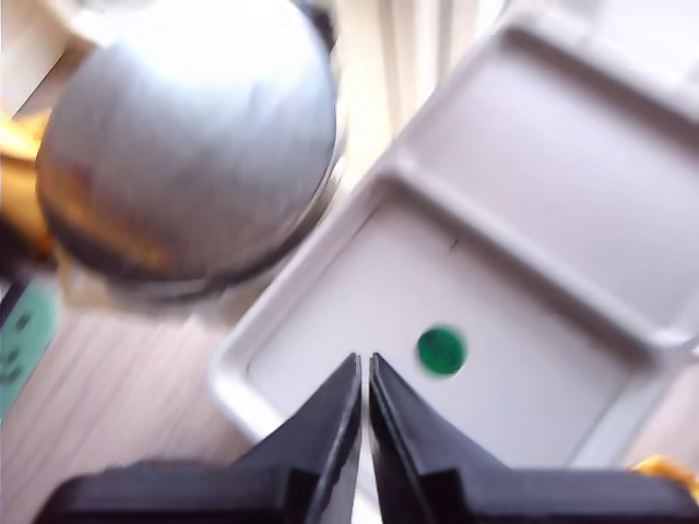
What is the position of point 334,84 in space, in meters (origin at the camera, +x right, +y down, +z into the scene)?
(-0.019, -0.155, 0.433)

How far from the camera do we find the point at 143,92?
0.44 meters

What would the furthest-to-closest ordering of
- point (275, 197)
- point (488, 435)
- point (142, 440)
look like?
1. point (142, 440)
2. point (275, 197)
3. point (488, 435)

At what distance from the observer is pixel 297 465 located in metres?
0.08

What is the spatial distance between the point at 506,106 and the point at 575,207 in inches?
3.75

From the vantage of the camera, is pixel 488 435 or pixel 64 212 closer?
pixel 488 435

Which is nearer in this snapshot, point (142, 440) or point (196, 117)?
point (196, 117)

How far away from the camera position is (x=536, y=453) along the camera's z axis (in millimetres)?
322

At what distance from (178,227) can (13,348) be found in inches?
33.95

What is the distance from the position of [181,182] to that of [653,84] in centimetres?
36.5

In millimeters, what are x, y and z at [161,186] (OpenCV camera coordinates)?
(-159, -62, 406)

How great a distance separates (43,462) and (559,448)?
3.326 feet

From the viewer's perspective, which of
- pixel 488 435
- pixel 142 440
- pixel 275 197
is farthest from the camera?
pixel 142 440

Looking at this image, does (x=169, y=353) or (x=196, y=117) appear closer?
(x=196, y=117)

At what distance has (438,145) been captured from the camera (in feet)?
1.25

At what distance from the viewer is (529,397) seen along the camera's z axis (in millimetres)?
331

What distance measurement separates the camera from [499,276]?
35.7 centimetres

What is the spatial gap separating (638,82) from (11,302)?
117.6 centimetres

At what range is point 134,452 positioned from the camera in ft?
3.09

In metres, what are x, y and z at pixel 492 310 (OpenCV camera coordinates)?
(0.096, 0.034, 0.351)

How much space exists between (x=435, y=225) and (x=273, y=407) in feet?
0.59

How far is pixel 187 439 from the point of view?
0.94m

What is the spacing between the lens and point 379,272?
373 mm
